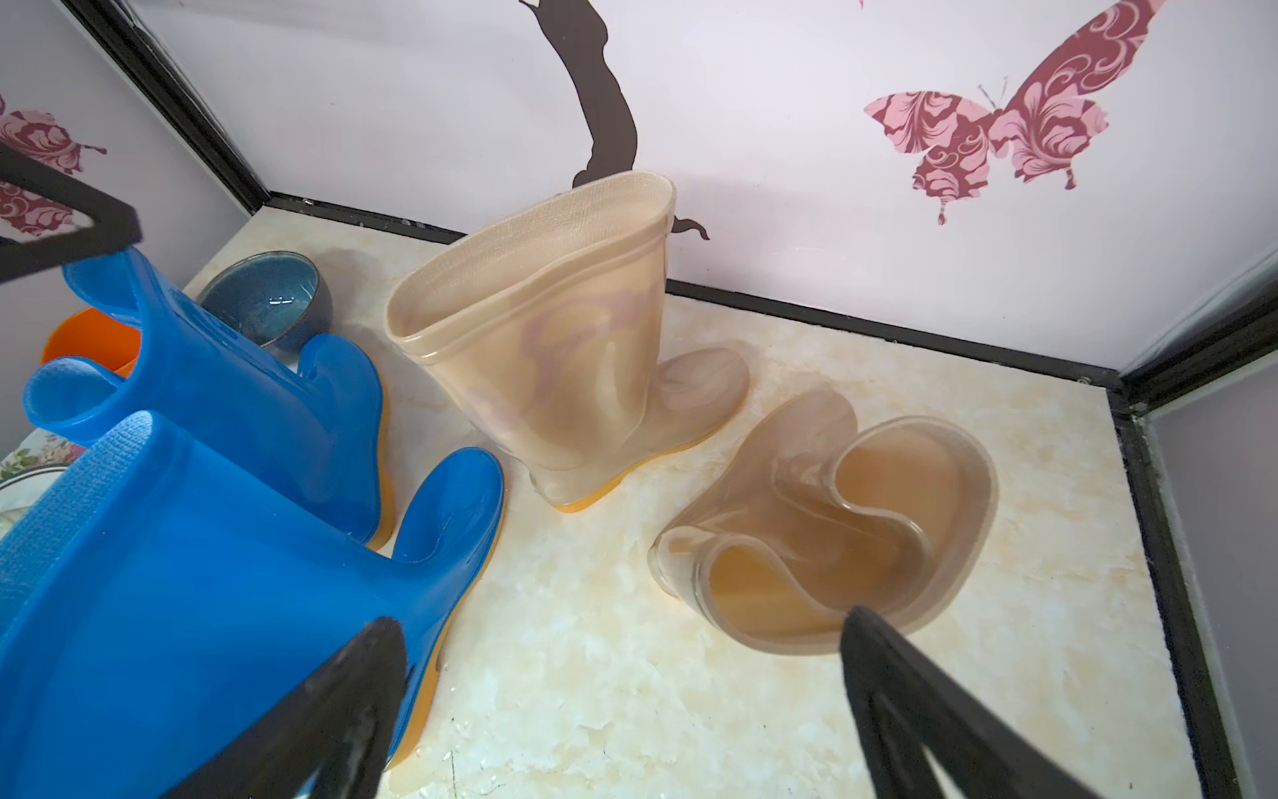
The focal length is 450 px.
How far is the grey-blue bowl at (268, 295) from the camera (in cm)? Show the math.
True span ~ 14.1 cm
Edges: (231, 266), (325, 332)
Span in the image = sqrt((325 - 231)**2 + (332 - 266)**2) = 115 px
Depth = focal length * true span / span in the image = 450 * 14.1 / 115 = 55.2 cm
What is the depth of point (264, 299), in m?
0.545
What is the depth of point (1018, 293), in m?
0.478
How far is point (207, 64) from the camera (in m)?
0.556
